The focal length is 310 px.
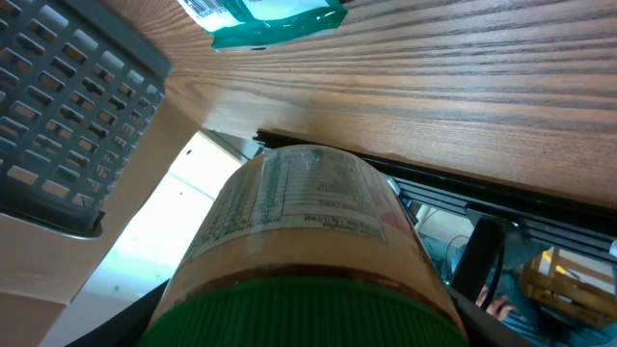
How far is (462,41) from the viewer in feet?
0.502

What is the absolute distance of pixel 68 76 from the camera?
38.7 centimetres

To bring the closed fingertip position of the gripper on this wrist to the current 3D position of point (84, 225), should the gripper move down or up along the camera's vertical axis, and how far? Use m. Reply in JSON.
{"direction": "down", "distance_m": 0.036}

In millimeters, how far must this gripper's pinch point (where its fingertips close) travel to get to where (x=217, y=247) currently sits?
37

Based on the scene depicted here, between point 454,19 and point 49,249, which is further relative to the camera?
point 49,249

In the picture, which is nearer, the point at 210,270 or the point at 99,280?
the point at 210,270

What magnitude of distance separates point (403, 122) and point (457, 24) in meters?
0.117

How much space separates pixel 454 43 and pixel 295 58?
136mm

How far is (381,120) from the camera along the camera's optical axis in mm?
275

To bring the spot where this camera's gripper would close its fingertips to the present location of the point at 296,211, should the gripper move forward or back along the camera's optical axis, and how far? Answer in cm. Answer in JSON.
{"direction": "back", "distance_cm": 2.3}

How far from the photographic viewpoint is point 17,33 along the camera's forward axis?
350mm

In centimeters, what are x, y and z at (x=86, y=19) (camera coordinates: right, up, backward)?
(-27.7, 19.4, -39.1)

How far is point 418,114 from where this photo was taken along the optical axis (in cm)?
23.4

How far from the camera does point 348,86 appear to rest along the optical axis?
25.3 cm

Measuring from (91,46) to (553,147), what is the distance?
19.55 inches

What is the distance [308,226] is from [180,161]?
239.4 cm

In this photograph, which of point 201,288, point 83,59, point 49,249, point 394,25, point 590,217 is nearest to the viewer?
point 201,288

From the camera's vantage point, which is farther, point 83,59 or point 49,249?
point 49,249

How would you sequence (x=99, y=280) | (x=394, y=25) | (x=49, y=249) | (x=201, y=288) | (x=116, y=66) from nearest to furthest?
(x=201, y=288)
(x=394, y=25)
(x=116, y=66)
(x=49, y=249)
(x=99, y=280)

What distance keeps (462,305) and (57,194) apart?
1.576ft

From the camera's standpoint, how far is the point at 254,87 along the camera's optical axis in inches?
14.83

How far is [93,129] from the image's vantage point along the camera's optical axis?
41.4 centimetres

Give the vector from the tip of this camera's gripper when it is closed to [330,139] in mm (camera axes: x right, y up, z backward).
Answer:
(31, 77, -300)

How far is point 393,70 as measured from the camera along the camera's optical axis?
203 mm

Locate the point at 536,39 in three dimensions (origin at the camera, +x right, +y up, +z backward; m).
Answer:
(0.098, 0.057, -0.131)

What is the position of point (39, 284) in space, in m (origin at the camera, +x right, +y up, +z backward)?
(-0.661, -0.278, -0.769)

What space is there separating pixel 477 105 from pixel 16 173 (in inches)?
19.12
